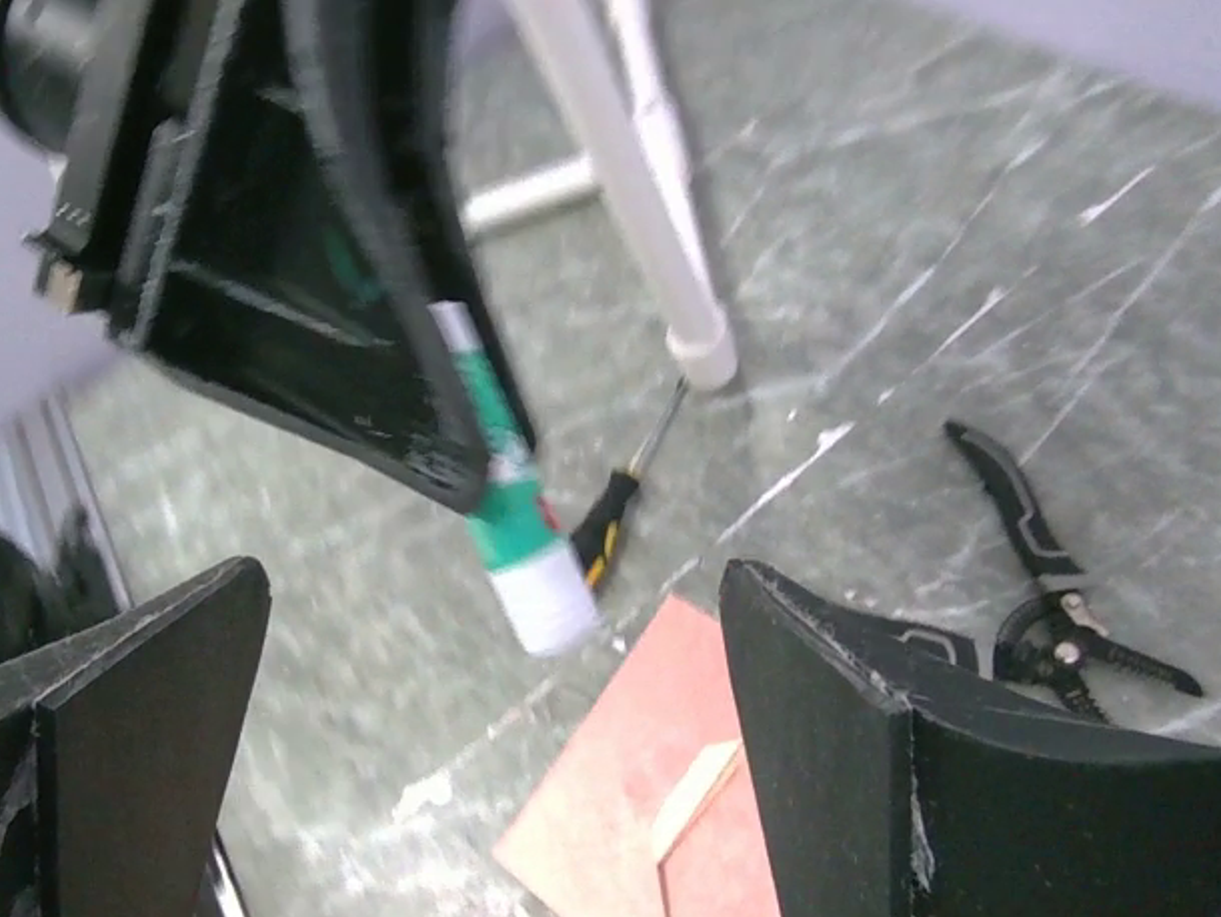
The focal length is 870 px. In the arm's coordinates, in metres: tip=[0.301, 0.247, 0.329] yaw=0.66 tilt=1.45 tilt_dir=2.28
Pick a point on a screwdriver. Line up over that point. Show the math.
Screwdriver: pixel (597, 531)
Where the gripper would land: (796, 850)
Gap right in the picture ≈ -0.078 m
Gap up in the picture ≈ 0.167 m
Picture right, in the arm's axes = (cos(yaw), sin(yaw)) = (cos(0.66), sin(0.66)) = (0.790, 0.613)
Picture up, in the arm's axes = (-sin(yaw), cos(yaw)) = (-0.613, 0.790)
Move = gap right × picture right + gap up × picture up = -0.078 × (0.790, 0.613) + 0.167 × (-0.613, 0.790) = (-0.164, 0.084) m
Goal = tip + move = (0.301, 0.247) + (-0.164, 0.084) = (0.137, 0.331) m
Length of the move = √((-0.164)² + 0.084²) = 0.184 m
Lined up before moving (within 0.02 m)? 0.184 ≥ 0.02, so no
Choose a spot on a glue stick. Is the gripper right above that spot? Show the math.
Glue stick: pixel (527, 553)
Where the gripper would land: (796, 850)
Gap right in the picture ≈ -0.009 m
Gap up in the picture ≈ 0.022 m
Picture right, in the arm's axes = (cos(yaw), sin(yaw)) = (cos(0.66), sin(0.66)) = (0.790, 0.613)
Picture up, in the arm's axes = (-sin(yaw), cos(yaw)) = (-0.613, 0.790)
Move = gap right × picture right + gap up × picture up = -0.009 × (0.790, 0.613) + 0.022 × (-0.613, 0.790) = (-0.021, 0.012) m
Goal = tip + move = (0.301, 0.247) + (-0.021, 0.012) = (0.280, 0.259) m
Length of the move = √((-0.021)² + 0.012²) = 0.024 m
Lined up (within 0.02 m)? 0.024 ≥ 0.02, so no
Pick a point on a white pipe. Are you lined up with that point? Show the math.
White pipe: pixel (563, 37)
Where the gripper would land: (796, 850)
Gap right in the picture ≈ -0.004 m
Gap up in the picture ≈ 0.248 m
Picture right, in the arm's axes = (cos(yaw), sin(yaw)) = (cos(0.66), sin(0.66)) = (0.790, 0.613)
Picture up, in the arm's axes = (-sin(yaw), cos(yaw)) = (-0.613, 0.790)
Move = gap right × picture right + gap up × picture up = -0.004 × (0.790, 0.613) + 0.248 × (-0.613, 0.790) = (-0.155, 0.193) m
Goal = tip + move = (0.301, 0.247) + (-0.155, 0.193) = (0.146, 0.440) m
Length of the move = √((-0.155)² + 0.193²) = 0.248 m
Lined up (within 0.02 m)? 0.248 ≥ 0.02, so no
